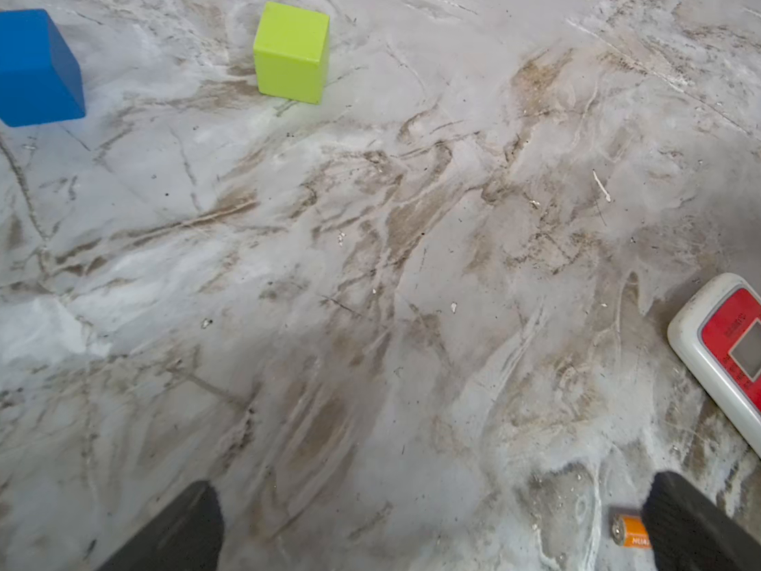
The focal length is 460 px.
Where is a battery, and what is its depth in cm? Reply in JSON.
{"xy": [626, 524], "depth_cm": 18.0}
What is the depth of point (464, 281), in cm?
21.6
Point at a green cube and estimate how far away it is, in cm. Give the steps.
Position in the image: (292, 29)
Opposite edges: (254, 45), (327, 59)
Size in the image = sqrt((327 - 254)^2 + (59 - 45)^2) = 74 px
True size: about 3.3 cm
Distance from the camera = focal length * true size / size in the image = 460 * 3.3 / 74 = 20.5 cm
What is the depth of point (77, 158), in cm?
20.2
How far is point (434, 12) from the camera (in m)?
0.28
